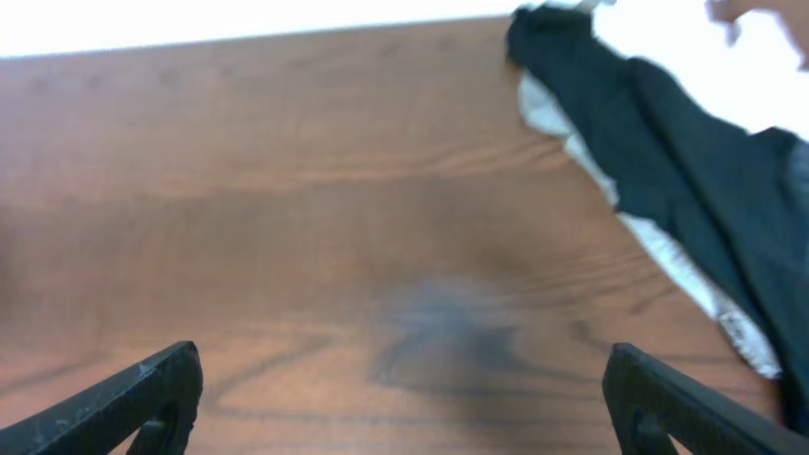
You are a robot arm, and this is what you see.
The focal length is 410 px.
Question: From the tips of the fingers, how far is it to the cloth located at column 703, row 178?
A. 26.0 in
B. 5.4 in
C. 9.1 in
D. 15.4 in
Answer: D. 15.4 in

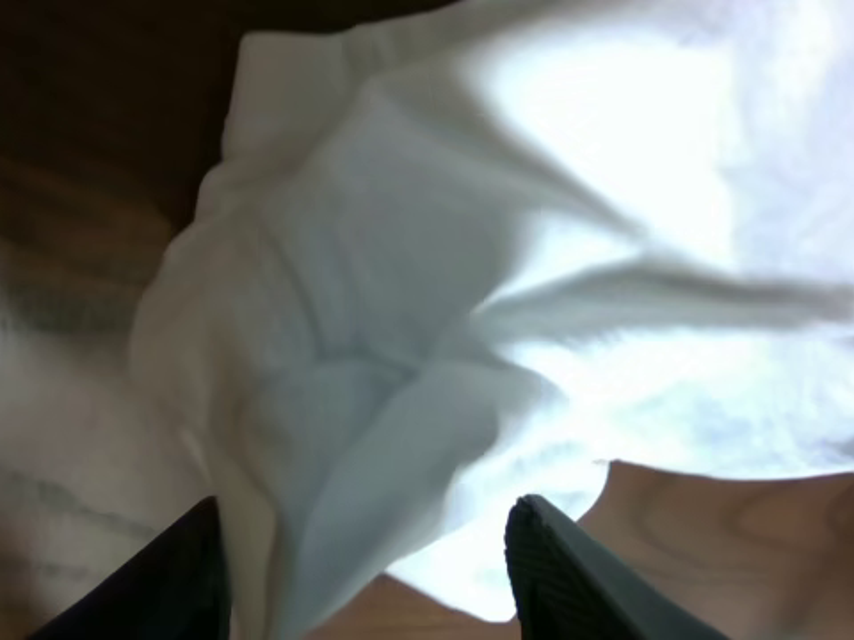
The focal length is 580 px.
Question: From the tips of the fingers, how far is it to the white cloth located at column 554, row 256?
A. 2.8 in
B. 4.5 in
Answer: B. 4.5 in

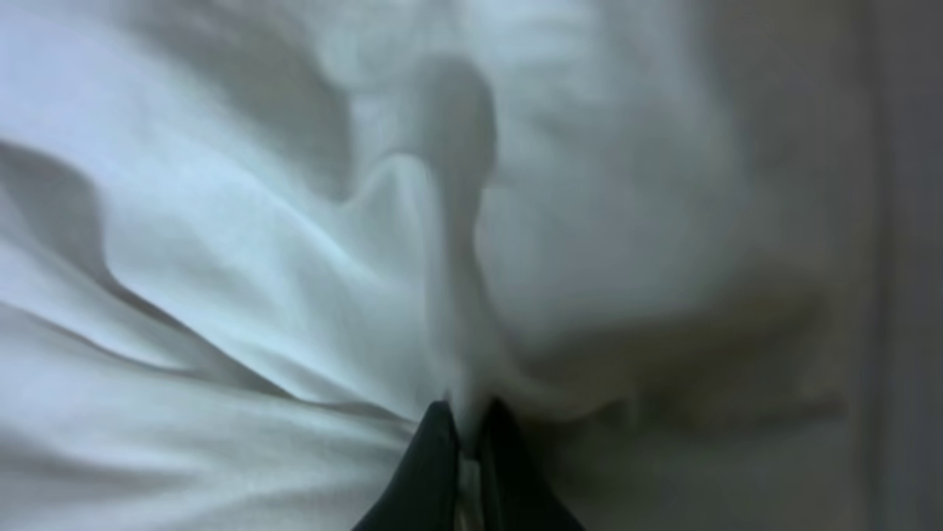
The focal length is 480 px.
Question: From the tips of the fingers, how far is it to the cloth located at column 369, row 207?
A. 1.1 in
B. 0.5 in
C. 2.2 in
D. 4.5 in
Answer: C. 2.2 in

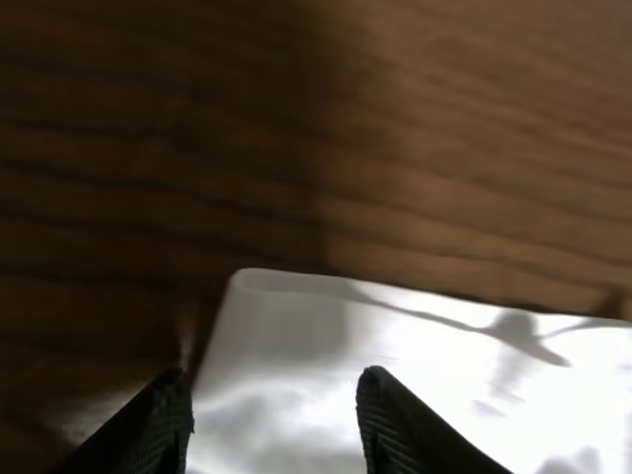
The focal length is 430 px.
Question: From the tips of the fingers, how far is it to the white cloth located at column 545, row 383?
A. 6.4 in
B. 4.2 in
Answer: B. 4.2 in

